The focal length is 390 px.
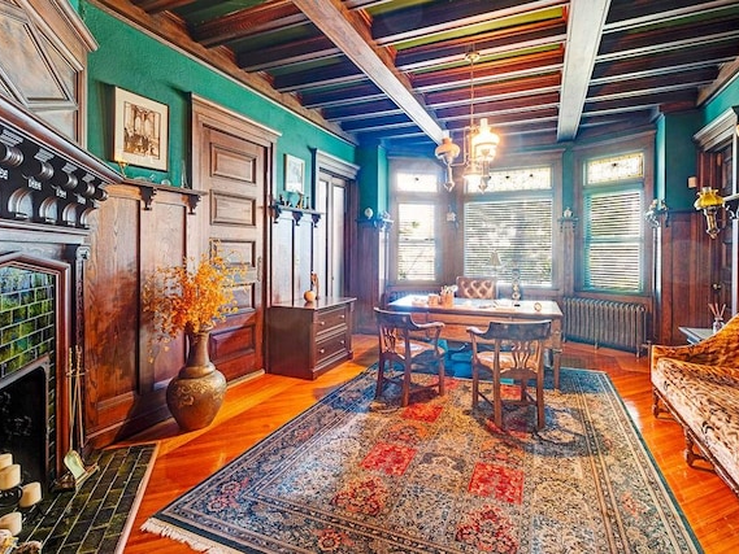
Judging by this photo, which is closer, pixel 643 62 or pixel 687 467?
pixel 687 467

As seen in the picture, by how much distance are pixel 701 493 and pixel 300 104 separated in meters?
5.10

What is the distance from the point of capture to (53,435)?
2.23m

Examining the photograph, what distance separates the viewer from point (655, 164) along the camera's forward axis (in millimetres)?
4940

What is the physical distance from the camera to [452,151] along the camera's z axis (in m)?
3.45

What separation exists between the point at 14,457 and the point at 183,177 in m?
2.21

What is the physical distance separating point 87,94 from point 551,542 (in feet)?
12.4

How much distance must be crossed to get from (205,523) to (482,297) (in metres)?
4.03

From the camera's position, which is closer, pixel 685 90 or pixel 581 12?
pixel 581 12

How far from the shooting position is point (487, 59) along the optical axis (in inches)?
145

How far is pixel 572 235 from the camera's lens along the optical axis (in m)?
5.70

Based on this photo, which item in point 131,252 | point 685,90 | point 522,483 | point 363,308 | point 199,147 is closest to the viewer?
point 522,483

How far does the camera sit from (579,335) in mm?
5511

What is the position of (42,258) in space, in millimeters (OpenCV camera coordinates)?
(-1655, -93, 2031)

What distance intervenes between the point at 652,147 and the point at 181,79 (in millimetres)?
5584

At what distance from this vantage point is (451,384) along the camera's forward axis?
390 cm

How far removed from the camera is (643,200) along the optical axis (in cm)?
506

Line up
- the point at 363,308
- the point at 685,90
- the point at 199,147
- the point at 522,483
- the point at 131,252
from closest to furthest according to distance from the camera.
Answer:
the point at 522,483, the point at 131,252, the point at 199,147, the point at 685,90, the point at 363,308

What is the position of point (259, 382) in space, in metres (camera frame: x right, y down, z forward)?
(-1.14, 1.10, 4.07)

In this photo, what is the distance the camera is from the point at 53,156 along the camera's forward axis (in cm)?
173

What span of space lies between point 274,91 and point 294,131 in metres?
0.52

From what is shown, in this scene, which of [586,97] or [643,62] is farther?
[586,97]

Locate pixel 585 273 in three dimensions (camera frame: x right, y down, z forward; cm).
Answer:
(327, -6, 570)
